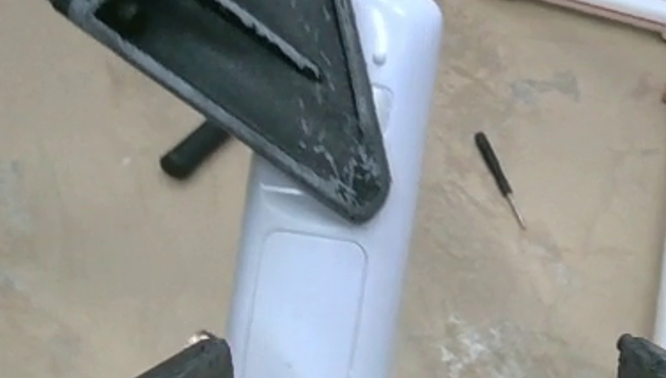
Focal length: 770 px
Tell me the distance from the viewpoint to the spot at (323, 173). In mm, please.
188 millimeters.

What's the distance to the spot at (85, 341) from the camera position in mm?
It's about 431 millimeters away.

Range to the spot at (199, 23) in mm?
Its depth is about 190 millimeters.

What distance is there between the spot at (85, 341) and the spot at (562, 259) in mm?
Best guess: 280 millimeters.

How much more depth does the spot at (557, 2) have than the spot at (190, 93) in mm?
By about 430 millimeters.

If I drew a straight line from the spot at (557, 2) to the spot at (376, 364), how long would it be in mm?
Estimated: 494 millimeters.

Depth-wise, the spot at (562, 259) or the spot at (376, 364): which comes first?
The spot at (376, 364), I think.

